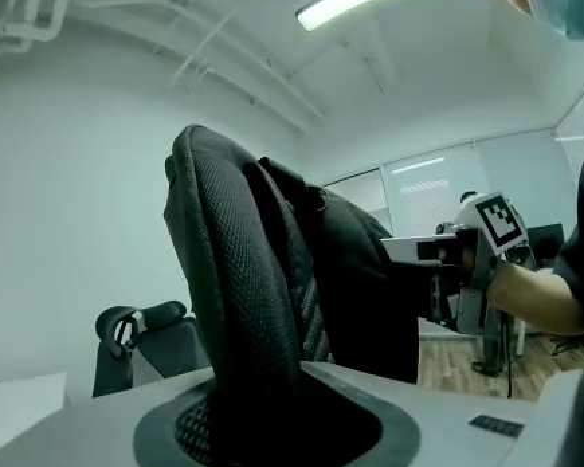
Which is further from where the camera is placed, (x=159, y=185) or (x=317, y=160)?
(x=317, y=160)

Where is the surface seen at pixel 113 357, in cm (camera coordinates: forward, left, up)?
(41.3, 54.9, -36.7)

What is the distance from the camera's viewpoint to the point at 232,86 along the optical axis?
2.40 m

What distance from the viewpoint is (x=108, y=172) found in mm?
1118

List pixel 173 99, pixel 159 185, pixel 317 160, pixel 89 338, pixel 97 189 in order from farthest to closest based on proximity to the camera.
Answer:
pixel 317 160 → pixel 173 99 → pixel 159 185 → pixel 97 189 → pixel 89 338

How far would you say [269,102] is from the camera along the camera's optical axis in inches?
103.04

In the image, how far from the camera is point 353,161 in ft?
10.29

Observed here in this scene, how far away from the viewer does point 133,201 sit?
1259 mm

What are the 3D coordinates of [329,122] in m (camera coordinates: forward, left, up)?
(3.360, -0.657, 1.907)

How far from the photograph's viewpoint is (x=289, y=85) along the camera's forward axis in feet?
8.10

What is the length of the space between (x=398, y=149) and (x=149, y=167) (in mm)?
3083

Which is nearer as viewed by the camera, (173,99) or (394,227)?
(173,99)

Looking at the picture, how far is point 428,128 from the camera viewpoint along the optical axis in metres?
2.55

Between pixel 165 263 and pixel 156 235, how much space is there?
0.23m

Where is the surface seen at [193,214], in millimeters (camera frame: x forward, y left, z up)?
(80, 41, 9)

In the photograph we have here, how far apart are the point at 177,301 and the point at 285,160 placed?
103.55 inches

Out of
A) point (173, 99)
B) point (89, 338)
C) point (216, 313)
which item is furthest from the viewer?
point (173, 99)

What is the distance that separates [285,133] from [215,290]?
12.470ft

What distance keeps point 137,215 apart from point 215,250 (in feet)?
5.33

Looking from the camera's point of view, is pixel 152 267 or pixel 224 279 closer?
pixel 224 279

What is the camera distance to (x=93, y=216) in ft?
3.26

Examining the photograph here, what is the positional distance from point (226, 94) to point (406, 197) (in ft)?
9.15

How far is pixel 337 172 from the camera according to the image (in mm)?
3263
